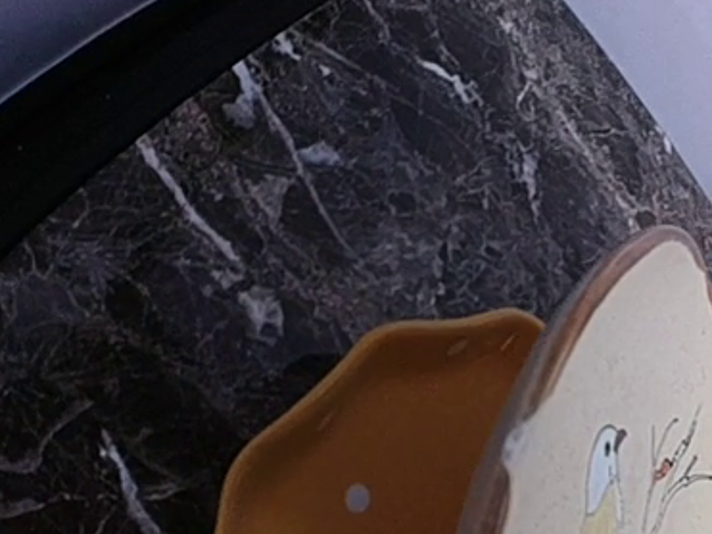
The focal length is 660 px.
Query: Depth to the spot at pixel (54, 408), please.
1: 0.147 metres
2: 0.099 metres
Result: 1: 0.147 metres
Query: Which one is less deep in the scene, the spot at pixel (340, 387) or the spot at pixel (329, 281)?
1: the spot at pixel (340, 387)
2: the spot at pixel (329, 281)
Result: 1: the spot at pixel (340, 387)
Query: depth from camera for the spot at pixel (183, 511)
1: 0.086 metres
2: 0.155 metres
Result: 2: 0.155 metres
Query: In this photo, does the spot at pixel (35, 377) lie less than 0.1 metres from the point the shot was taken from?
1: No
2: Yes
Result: 1: No
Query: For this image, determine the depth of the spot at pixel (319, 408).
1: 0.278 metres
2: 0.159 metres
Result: 2: 0.159 metres
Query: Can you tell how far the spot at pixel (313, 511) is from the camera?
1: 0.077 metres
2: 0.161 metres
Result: 2: 0.161 metres
